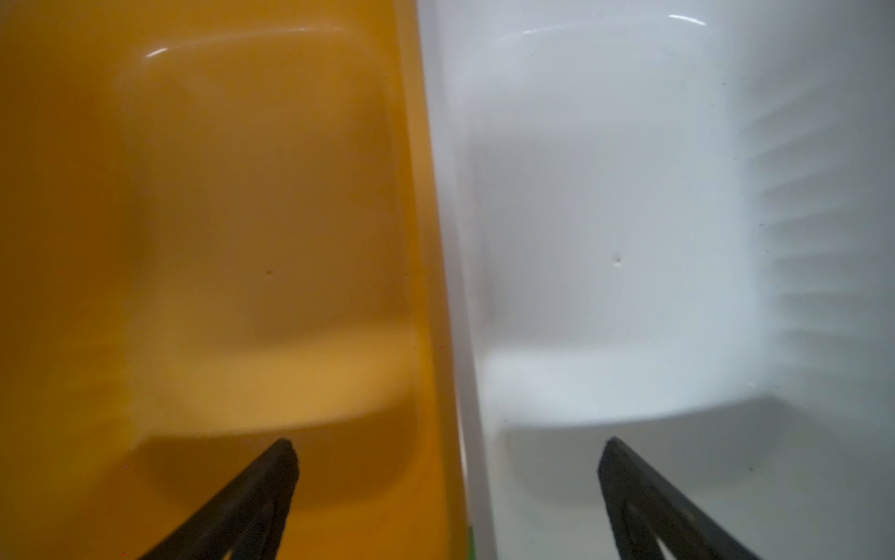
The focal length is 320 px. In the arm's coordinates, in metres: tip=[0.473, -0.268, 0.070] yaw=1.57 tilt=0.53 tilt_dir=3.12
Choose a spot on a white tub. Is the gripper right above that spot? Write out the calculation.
White tub: pixel (605, 193)
Spot straight below the gripper: (441, 399)
Error right in the image ≈ 0.077 m
Error up in the image ≈ 0.088 m
Image right, in the arm's axes = (cos(yaw), sin(yaw)) = (cos(1.57), sin(1.57)) = (0.001, 1.000)
Image up, in the arm's axes = (-sin(yaw), cos(yaw)) = (-1.000, 0.001)
Move = error right * image right + error up * image up = 0.077 * (0.001, 1.000) + 0.088 * (-1.000, 0.001) = (-0.088, 0.077) m
Target = tip + move = (0.473, -0.268) + (-0.088, 0.077) = (0.385, -0.191) m
Length of the move = sqrt((-0.088)^2 + 0.077^2) = 0.117 m
Lined up (within 0.02 m)? 0.117 >= 0.02, so no
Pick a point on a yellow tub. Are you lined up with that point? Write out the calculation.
Yellow tub: pixel (243, 193)
Spot straight below the gripper: (441, 399)
Error right in the image ≈ -0.095 m
Error up in the image ≈ 0.091 m
Image right, in the arm's axes = (cos(yaw), sin(yaw)) = (cos(1.57), sin(1.57)) = (0.001, 1.000)
Image up, in the arm's axes = (-sin(yaw), cos(yaw)) = (-1.000, 0.001)
Move = error right * image right + error up * image up = -0.095 * (0.001, 1.000) + 0.091 * (-1.000, 0.001) = (-0.091, -0.095) m
Target = tip + move = (0.473, -0.268) + (-0.091, -0.095) = (0.382, -0.363) m
Length of the move = sqrt((-0.091)^2 + (-0.095)^2) = 0.132 m
Lined up (within 0.02 m)? 0.132 >= 0.02, so no
